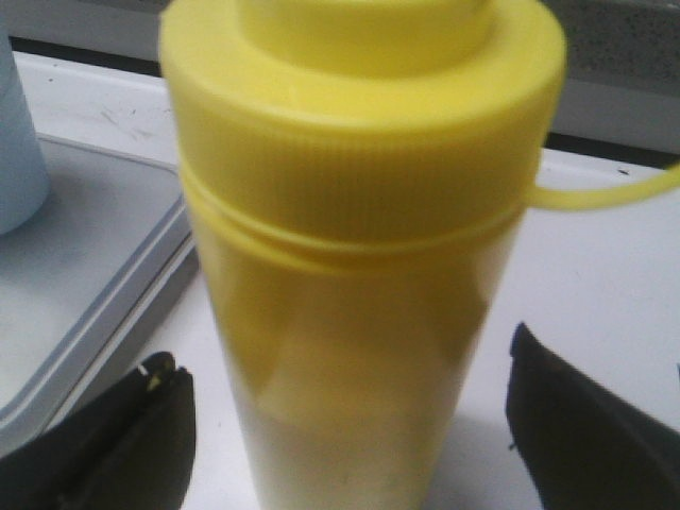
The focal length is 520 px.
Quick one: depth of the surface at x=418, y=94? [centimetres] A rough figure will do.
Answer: Approx. 8 cm.
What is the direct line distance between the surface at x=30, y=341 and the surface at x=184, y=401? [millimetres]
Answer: Approx. 112 mm.
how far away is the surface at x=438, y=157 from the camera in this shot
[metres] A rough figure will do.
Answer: Approx. 0.07 m.
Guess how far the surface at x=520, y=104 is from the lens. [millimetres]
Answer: Approx. 82 mm.
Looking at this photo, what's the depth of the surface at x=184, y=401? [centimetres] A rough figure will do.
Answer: Approx. 11 cm.
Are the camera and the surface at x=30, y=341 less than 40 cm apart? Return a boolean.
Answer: True
